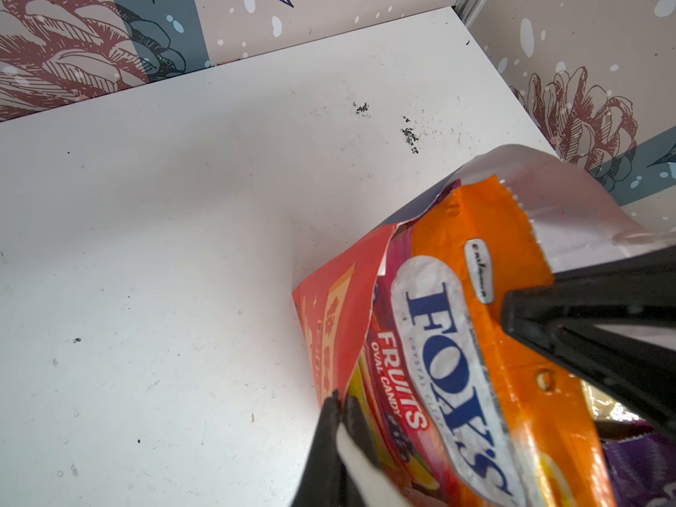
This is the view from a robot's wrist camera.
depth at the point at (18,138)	32.7 centimeters
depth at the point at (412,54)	52.7 centimeters
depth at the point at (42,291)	29.6 centimeters
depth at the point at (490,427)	10.8 centimeters
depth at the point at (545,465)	9.9 centimeters
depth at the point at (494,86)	55.9 centimeters
